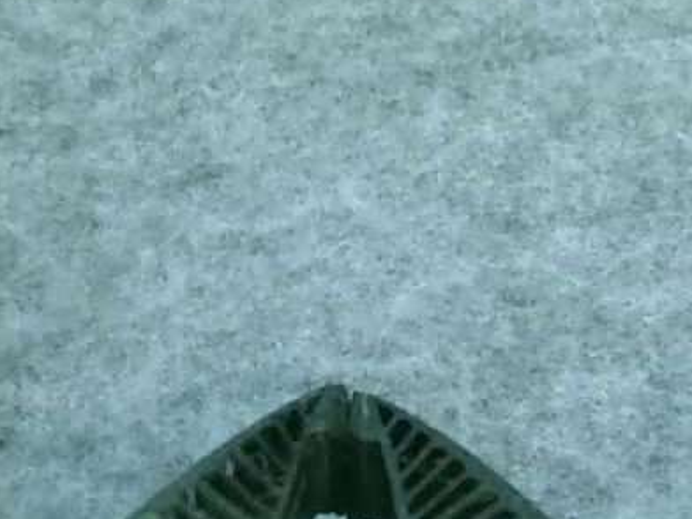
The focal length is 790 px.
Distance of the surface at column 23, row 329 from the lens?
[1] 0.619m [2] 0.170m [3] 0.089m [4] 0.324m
[2]

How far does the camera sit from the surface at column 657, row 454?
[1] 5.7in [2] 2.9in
[1]

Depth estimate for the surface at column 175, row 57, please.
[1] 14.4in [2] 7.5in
[2]

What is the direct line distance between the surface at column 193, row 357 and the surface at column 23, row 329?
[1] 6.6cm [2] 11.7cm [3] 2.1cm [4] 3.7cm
[4]

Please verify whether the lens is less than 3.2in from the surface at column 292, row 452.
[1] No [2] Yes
[1]

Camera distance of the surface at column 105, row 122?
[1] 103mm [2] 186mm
[2]

